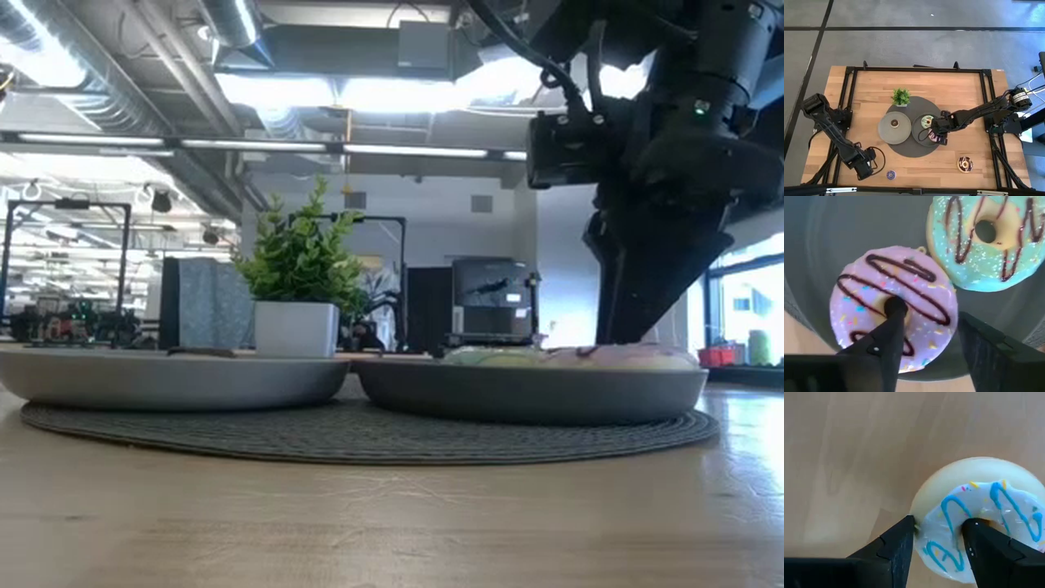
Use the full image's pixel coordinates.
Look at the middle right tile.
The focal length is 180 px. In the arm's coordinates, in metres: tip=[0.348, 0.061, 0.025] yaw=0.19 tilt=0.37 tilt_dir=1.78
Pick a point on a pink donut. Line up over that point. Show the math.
Pink donut: at (894, 305)
Going straight down, the gripper lands at: (933, 324)
Offset right in the picture ~ -0.023 m
Offset up in the picture ~ 0.013 m
Picture right, in the arm's axes = (cos(yaw), sin(yaw)) = (cos(0.19), sin(0.19)) = (0.982, 0.189)
Picture up, in the arm's axes = (-sin(yaw), cos(yaw)) = (-0.189, 0.982)
Move = offset right * picture right + offset up * picture up = -0.023 * (0.982, 0.189) + 0.013 * (-0.189, 0.982) = (-0.025, 0.008) m
Target = tip + move = (0.348, 0.061) + (-0.025, 0.008) = (0.323, 0.069) m
Distance to move = sqrt((-0.025)**2 + 0.008**2) = 0.026 m
Lined up already (within 0.02 m)? 0.026 >= 0.02, so no
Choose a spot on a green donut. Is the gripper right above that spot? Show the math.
Green donut: at (989, 236)
Going straight down, the gripper lands at: (933, 324)
Offset right in the picture ~ 0.042 m
Offset up in the picture ~ 0.061 m
Picture right, in the arm's axes = (cos(yaw), sin(yaw)) = (cos(0.19), sin(0.19)) = (0.982, 0.189)
Picture up, in the arm's axes = (-sin(yaw), cos(yaw)) = (-0.189, 0.982)
Move = offset right * picture right + offset up * picture up = 0.042 * (0.982, 0.189) + 0.061 * (-0.189, 0.982) = (0.030, 0.068) m
Target = tip + move = (0.348, 0.061) + (0.030, 0.068) = (0.378, 0.129) m
Distance to move = sqrt(0.030**2 + 0.068**2) = 0.074 m
Lined up (within 0.02 m)? 0.074 >= 0.02, so no
